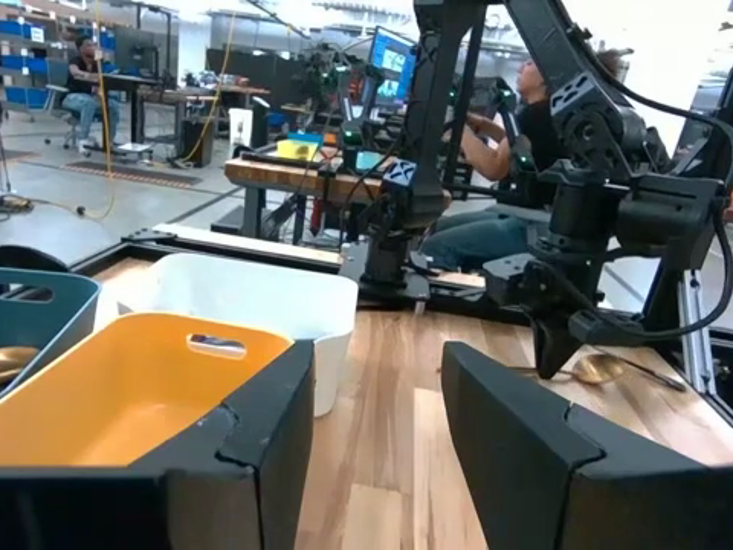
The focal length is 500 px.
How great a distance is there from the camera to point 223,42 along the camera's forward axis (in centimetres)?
483.5

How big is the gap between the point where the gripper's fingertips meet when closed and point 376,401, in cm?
35.0

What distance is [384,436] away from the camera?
1.318 feet

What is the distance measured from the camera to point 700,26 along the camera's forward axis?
3802 mm

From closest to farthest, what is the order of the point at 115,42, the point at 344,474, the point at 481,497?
the point at 481,497
the point at 344,474
the point at 115,42

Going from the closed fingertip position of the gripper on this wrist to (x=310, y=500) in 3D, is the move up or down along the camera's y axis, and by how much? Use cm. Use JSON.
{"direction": "down", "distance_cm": 12.9}

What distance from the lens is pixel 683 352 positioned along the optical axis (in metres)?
0.62

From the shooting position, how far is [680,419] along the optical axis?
0.50 metres

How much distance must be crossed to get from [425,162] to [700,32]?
433.2 centimetres

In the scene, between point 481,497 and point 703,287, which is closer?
point 481,497

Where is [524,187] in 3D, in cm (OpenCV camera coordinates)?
(51.9, -28.9, 166.4)

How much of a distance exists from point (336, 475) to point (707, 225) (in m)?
0.36

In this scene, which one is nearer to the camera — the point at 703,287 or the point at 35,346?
the point at 35,346

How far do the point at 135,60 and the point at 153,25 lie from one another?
38.4cm

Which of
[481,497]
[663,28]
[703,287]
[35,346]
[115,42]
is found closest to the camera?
[481,497]

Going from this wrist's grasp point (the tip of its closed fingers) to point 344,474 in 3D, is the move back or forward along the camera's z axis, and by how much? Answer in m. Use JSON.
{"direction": "forward", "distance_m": 0.243}

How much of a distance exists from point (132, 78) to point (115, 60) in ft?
0.79

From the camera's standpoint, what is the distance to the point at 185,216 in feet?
12.03

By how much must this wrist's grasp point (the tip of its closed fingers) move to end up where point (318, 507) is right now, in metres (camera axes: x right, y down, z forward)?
(-0.036, 0.132, 0.210)

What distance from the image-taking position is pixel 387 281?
67.0cm

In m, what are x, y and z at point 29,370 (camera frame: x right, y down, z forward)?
(-0.202, 0.057, 0.283)

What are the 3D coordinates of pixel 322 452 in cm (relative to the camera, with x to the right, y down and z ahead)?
(-3.3, 13.4, 37.0)

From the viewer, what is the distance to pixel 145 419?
36.6cm

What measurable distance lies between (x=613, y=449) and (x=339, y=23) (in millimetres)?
5042

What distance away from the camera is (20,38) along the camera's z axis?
457.2 centimetres

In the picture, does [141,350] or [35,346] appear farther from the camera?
[35,346]

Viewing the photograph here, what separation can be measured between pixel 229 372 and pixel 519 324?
16.62 inches
